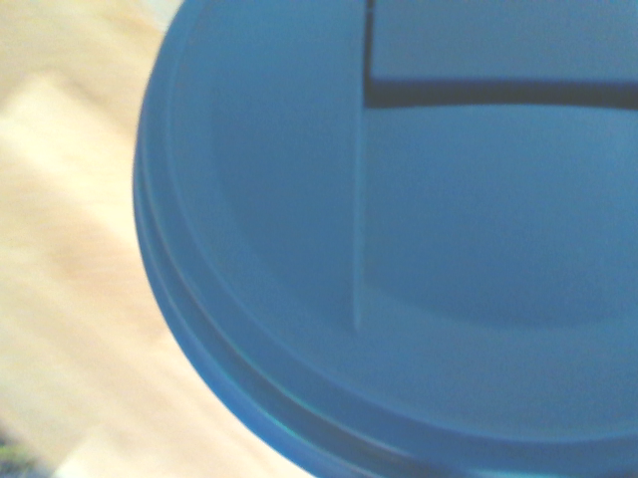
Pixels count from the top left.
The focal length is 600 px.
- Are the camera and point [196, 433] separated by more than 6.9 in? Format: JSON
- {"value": true}
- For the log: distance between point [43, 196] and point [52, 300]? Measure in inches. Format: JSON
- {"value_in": 2.8}
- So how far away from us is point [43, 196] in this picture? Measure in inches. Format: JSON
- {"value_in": 16.7}
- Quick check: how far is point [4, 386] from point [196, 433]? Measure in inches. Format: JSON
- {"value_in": 5.4}
